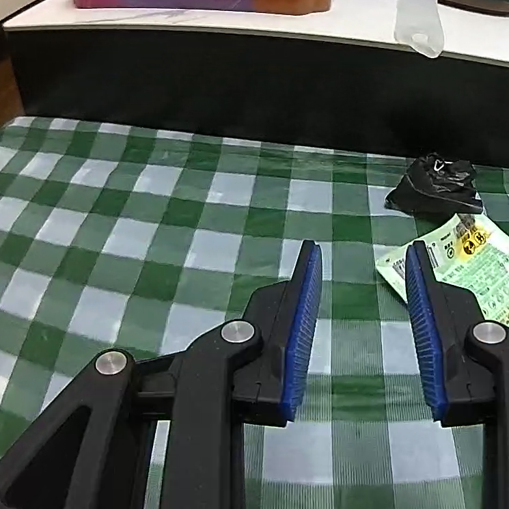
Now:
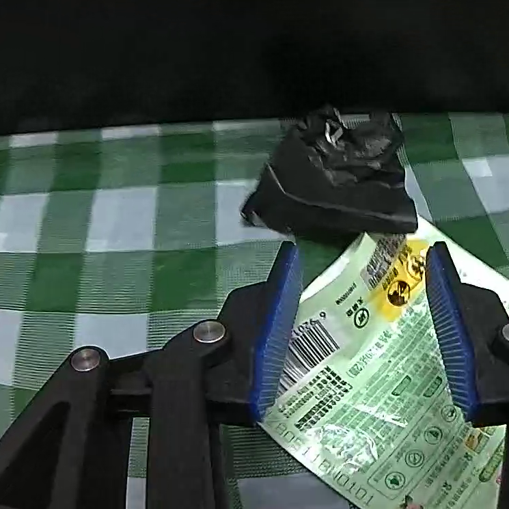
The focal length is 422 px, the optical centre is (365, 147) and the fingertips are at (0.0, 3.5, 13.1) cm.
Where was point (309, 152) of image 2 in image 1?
[425, 174]
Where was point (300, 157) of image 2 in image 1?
[421, 174]
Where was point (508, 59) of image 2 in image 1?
out of view
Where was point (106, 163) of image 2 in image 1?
[296, 165]
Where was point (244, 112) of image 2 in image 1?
[378, 148]
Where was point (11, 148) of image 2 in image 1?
[223, 145]
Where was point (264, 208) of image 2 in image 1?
[399, 198]
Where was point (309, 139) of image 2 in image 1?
[426, 167]
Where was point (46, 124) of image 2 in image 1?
[247, 134]
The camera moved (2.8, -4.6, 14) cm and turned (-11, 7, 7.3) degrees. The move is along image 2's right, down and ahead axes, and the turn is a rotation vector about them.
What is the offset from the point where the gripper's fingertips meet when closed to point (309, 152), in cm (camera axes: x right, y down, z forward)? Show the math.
Same point in image 1: (425, 174)
Lens distortion: small
Without the rotation = (425, 174) rotated by (11, -7, -7.3) degrees = (371, 88)
Parallax in y = 88 − 152 = -64 px
Pixels from centre = 88 − 147 = -59 px
Depth = (focal length × move down − pixels from centre × move ahead) ÷ parallax = (422 × (-4.6) − (-59) × 14) ÷ (-64) = (-1941.2 − (-826)) ÷ (-64) = -1115.2 ÷ (-64) = 17.4 cm
Right of the camera = (x − centre x) × depth ÷ focal length = (309 − 365) × 17.4 ÷ 422 = -2.3 cm
Down from the camera = (y − centre y) × depth ÷ focal length = (152 − 147) × 17.4 ÷ 422 = 0.2 cm
Offset = (right, down, depth) − fingertips = (-2.3, 0.2, 17.4) − (0.0, 3.5, 13.1) = (-2.3, -3.3, 4.3) cm
Between the fingers? no
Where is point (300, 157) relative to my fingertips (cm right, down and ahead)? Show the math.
Same point in image 1: (421, 174)
Lens distortion: small
Without the rotation = (421, 174) rotated by (11, -7, -7.3) degrees = (367, 89)
Parallax in y = 89 − 157 = -68 px
Pixels from centre = 89 − 147 = -58 px
Depth = (focal length × move down − pixels from centre × move ahead) ÷ parallax = (422 × (-4.6) − (-58) × 14) ÷ (-68) = (-1941.2 − (-812)) ÷ (-68) = -1129.2 ÷ (-68) = 16.6 cm
Right of the camera = (x − centre x) × depth ÷ focal length = (300 − 365) × 16.6 ÷ 422 = -2.6 cm
Down from the camera = (y − centre y) × depth ÷ focal length = (157 − 147) × 16.6 ÷ 422 = 0.4 cm
Offset = (right, down, depth) − fingertips = (-2.6, 0.4, 16.6) − (0.0, 3.5, 13.1) = (-2.6, -3.1, 3.5) cm
Between the fingers? no
